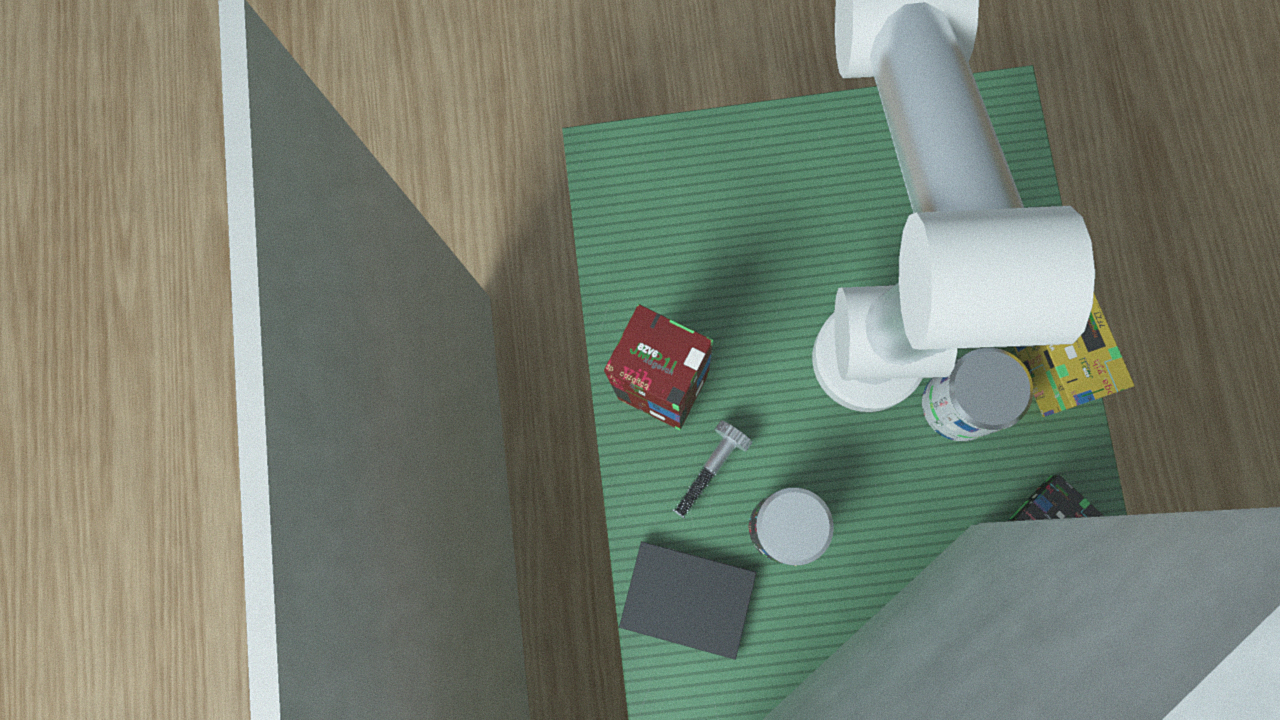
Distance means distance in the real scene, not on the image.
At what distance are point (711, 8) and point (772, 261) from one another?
96.0 centimetres

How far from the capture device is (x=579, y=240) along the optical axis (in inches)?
40.48

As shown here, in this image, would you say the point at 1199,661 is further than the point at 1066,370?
No

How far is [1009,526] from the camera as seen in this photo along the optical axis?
2.739 ft

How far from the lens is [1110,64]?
1.749m

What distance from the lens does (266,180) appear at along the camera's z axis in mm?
770

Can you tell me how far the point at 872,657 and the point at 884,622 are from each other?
3.19 inches

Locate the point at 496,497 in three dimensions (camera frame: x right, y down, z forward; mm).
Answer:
(-226, 217, 1552)

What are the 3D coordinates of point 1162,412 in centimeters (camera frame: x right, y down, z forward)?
(86.8, 8.7, 163.6)

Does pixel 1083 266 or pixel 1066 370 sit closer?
pixel 1083 266

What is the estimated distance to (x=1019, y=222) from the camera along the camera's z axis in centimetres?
55.8

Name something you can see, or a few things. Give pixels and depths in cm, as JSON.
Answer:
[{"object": "can", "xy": [978, 395], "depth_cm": 87.0}, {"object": "box", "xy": [659, 366], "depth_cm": 82.0}]

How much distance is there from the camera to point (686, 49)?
70.59 inches

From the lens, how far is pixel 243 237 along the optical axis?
2.411 feet

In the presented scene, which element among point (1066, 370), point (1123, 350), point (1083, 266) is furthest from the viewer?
point (1123, 350)

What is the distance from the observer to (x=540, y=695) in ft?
5.260

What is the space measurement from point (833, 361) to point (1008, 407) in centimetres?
16.8

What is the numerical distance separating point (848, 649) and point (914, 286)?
445mm
